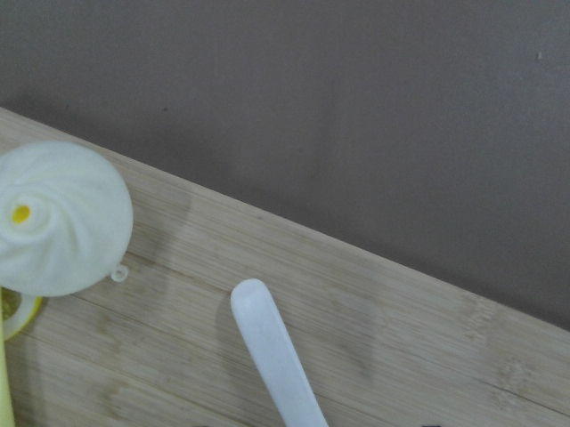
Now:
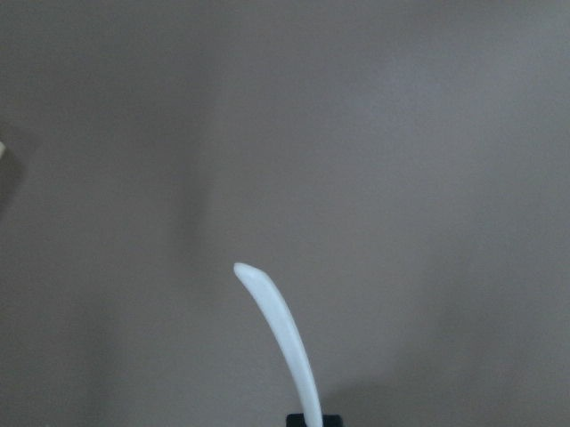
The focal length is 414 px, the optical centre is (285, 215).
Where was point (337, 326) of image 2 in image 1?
out of view
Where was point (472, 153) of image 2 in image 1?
out of view
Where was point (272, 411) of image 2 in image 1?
out of view
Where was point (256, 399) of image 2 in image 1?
out of view
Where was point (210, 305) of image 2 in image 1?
out of view
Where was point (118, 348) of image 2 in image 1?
out of view
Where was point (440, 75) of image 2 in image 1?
out of view
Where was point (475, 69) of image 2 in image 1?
out of view
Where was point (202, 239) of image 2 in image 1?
out of view
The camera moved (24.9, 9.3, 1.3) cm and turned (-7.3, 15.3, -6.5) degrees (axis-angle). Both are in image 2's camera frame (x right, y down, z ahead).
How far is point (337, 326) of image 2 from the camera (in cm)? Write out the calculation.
Match in image 1: out of view, so can't triangulate
Depth by eye: about 27.9 cm
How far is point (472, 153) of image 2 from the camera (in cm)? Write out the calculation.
Match in image 1: out of view, so can't triangulate
Depth by eye: about 30.0 cm
